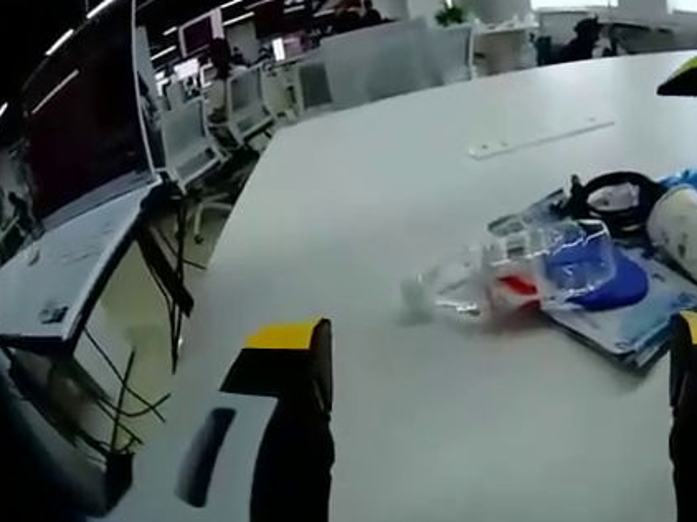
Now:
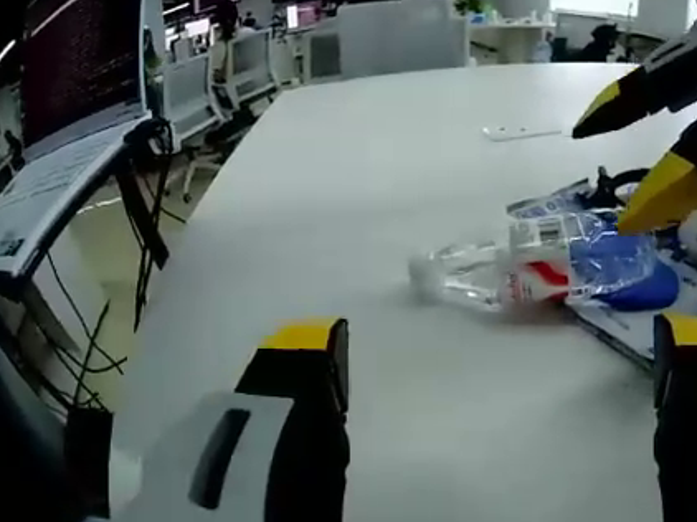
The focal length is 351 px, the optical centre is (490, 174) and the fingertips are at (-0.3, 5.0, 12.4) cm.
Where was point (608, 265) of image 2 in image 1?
[578, 270]
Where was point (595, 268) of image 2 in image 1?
[566, 274]
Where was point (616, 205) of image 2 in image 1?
[589, 212]
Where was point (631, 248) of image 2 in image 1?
[595, 254]
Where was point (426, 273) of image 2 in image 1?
[418, 293]
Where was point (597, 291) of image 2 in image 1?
[569, 295]
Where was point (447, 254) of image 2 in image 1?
[435, 275]
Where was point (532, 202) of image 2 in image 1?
[510, 217]
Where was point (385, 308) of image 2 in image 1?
[385, 327]
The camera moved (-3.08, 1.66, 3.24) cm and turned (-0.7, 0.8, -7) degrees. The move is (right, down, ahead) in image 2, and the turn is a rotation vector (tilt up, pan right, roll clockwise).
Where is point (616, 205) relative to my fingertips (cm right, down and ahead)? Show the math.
In image 1: (589, 212)
Lens distortion: too large to triangulate
Depth by eye: about 33.1 cm
Right of the camera: about 12.6 cm
Down from the camera: about 3.1 cm
Offset = (right, down, depth) - fingertips = (12.6, 3.1, 33.1) - (-0.3, 5.0, 12.4) = (12.9, -1.9, 20.7) cm
Would the fingertips close on that exact spot? no
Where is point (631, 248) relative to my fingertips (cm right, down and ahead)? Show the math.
In image 1: (595, 254)
Lens distortion: too large to triangulate
Depth by eye: about 24.2 cm
Right of the camera: about 10.5 cm
Down from the camera: about 5.5 cm
Offset = (right, down, depth) - fingertips = (10.5, 5.5, 24.2) - (-0.3, 5.0, 12.4) = (10.8, 0.5, 11.8) cm
Would the fingertips close on that exact spot? no
